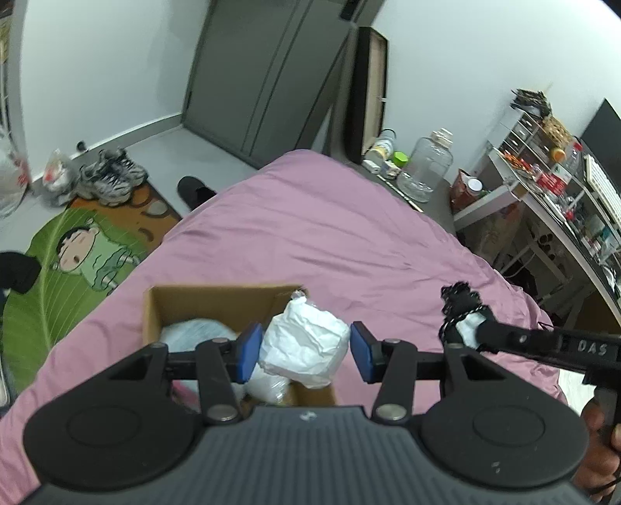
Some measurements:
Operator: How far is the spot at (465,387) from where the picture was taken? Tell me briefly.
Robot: About 6.5 centimetres from the camera.
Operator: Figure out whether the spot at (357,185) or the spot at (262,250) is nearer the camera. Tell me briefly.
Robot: The spot at (262,250) is nearer.
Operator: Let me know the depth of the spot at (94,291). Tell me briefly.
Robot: Around 68.9 centimetres.
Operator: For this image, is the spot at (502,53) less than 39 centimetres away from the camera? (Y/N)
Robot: N
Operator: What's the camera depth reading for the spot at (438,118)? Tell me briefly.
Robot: 93.3 centimetres.
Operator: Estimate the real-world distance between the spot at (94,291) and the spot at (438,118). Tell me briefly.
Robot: My estimate is 132.6 centimetres.
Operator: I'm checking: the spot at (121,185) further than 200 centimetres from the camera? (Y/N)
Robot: N
